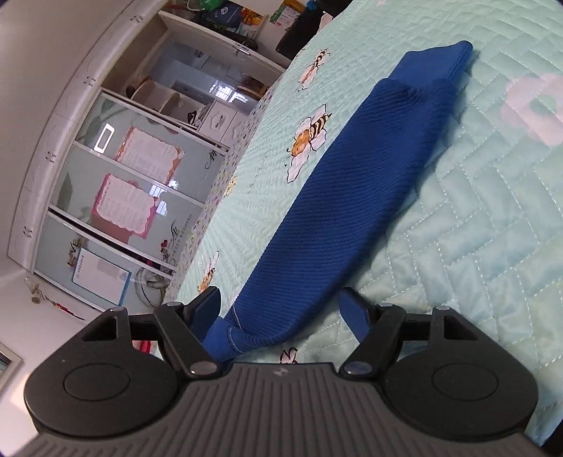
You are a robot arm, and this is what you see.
- the point at (x=228, y=289) camera range: 36 cm.
- distance from the point at (x=202, y=185) to the point at (x=228, y=289): 226 cm.
- the point at (x=160, y=111) camera distance: 221 cm.
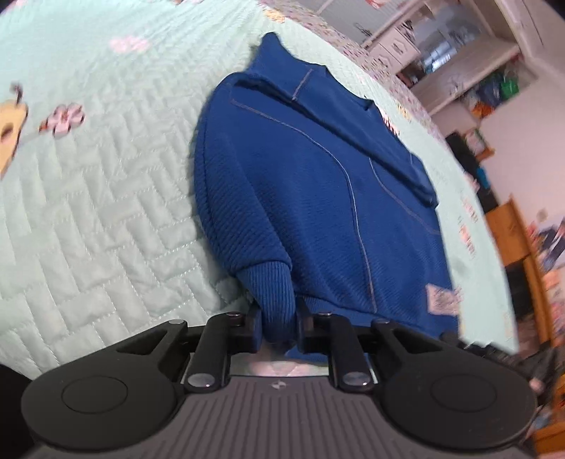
- the point at (x=238, y=300) camera range: 17 cm.
- distance from the point at (x=271, y=227) to the point at (x=467, y=183): 129 cm.
- the point at (x=271, y=227) camera distance: 17 cm.
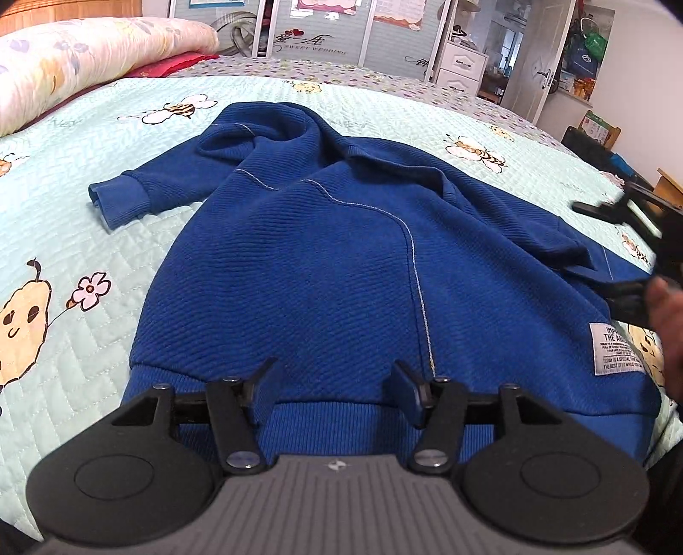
- the point at (x=333, y=359) camera range: 15 cm.
- distance from the point at (x=570, y=274) to the point at (x=333, y=359): 25 cm.
- the point at (x=423, y=141) camera distance: 51 cm.
